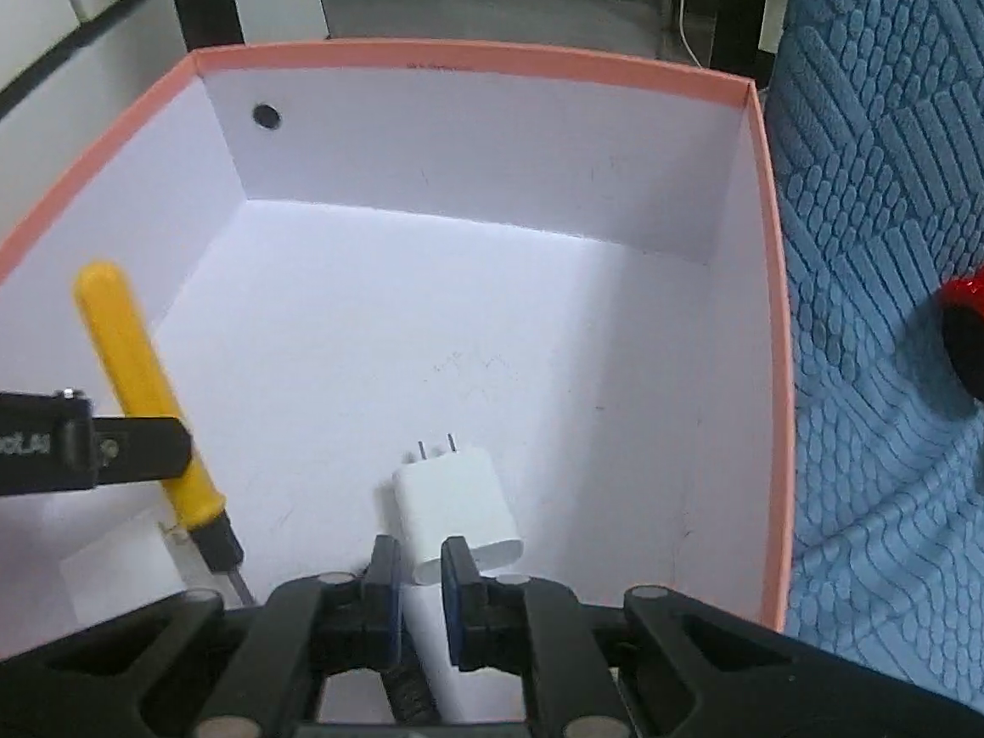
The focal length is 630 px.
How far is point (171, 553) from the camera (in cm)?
24.7
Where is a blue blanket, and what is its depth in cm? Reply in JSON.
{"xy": [914, 132], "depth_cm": 21.7}
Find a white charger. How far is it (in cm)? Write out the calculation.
Position in the image: (460, 509)
Edge pixels: (401, 526), (506, 501)
Apparent span = √((506 − 401)² + (526 − 501)²) = 108 px
True span ≈ 4.2 cm
Distance from the camera = focal length × true span / apparent span = 630 × 4.2 / 108 = 24.5 cm
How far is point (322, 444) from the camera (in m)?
0.302
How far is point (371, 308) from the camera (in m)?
0.345
